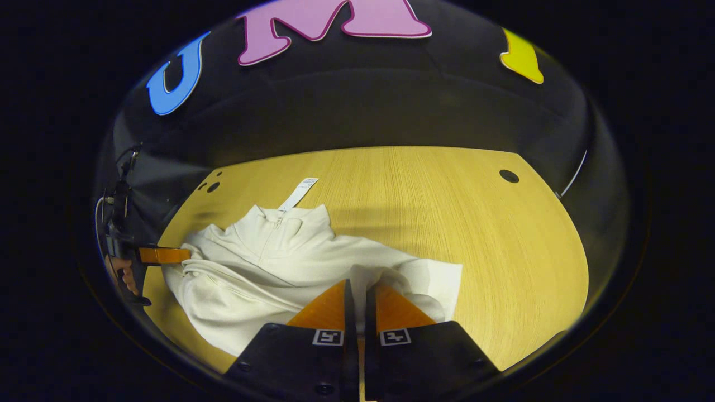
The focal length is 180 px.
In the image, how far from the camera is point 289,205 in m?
0.339

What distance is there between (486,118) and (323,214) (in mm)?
486

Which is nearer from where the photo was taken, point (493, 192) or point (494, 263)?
point (494, 263)

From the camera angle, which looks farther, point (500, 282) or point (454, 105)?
point (454, 105)

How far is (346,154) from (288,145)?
0.569 ft

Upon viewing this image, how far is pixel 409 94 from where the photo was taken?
1.027ft

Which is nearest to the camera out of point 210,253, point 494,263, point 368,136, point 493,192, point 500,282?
point 500,282

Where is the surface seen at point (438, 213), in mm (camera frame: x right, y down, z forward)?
(135, 15, 279)

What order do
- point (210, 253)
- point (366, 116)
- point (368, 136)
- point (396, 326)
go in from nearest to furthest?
point (396, 326) → point (210, 253) → point (366, 116) → point (368, 136)

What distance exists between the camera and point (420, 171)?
370 millimetres

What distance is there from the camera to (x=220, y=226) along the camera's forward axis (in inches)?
12.84

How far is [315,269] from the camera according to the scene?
0.223 metres

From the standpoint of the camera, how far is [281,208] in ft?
1.106

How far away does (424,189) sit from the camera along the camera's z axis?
32.6cm

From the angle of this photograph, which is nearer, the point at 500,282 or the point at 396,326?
the point at 396,326

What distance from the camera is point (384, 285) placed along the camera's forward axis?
5.01 inches

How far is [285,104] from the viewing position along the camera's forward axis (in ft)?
1.066

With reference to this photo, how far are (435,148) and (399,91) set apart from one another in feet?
0.681

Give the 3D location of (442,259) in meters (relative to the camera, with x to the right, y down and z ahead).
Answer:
(0.117, 0.085, 0.220)

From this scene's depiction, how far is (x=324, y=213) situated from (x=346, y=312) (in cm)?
23.1

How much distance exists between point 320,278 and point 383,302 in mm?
136

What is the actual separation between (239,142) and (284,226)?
1.220 feet

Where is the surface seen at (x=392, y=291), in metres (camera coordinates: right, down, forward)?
(0.025, 0.071, 0.115)
